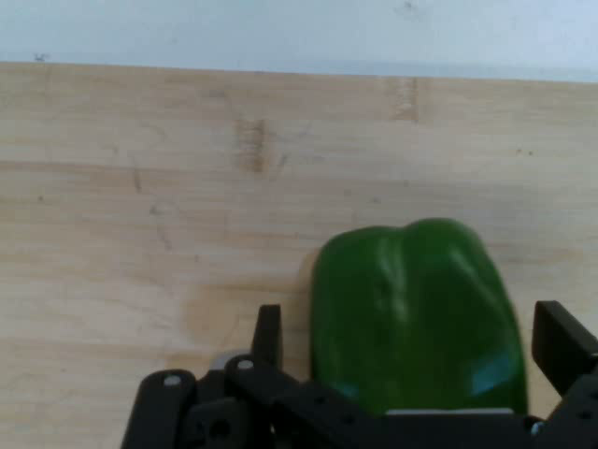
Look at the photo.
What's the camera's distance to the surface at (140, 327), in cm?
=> 23.6 centimeters.
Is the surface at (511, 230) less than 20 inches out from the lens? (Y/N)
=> Y.
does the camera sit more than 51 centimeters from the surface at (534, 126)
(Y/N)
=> N.
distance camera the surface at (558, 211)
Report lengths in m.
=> 0.248 meters.
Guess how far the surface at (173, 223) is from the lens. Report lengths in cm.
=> 24.6 centimeters.
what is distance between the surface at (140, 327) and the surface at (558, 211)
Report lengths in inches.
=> 7.3 inches.
